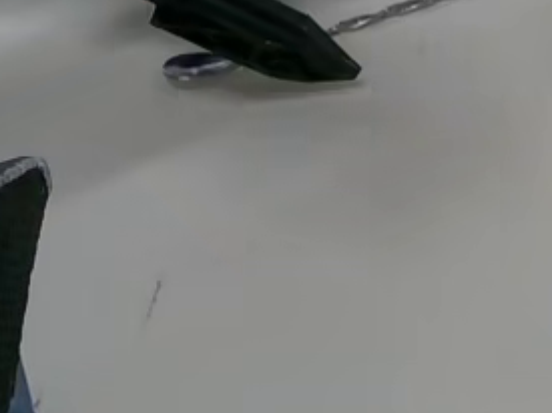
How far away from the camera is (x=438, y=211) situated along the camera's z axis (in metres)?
0.253

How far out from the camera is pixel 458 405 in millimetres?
218

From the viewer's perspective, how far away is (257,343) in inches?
9.12

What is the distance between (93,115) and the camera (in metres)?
0.285

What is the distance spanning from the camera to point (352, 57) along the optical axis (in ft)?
0.962

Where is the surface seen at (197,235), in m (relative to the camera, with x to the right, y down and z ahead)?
(-0.025, 0.009, 0.253)

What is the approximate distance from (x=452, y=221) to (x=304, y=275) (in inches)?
1.97

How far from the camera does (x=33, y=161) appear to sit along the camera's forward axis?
100 millimetres

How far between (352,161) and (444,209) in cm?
3.4

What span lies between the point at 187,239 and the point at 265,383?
5.4 centimetres

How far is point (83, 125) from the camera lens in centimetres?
28.2

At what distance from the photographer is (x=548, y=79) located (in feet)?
0.925

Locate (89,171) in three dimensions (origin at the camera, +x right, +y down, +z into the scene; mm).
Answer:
(-65, -12, 270)

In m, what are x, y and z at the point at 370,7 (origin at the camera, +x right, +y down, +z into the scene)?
(0.038, -0.080, 0.309)

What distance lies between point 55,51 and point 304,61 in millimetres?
102

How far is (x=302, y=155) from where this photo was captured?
0.881 ft
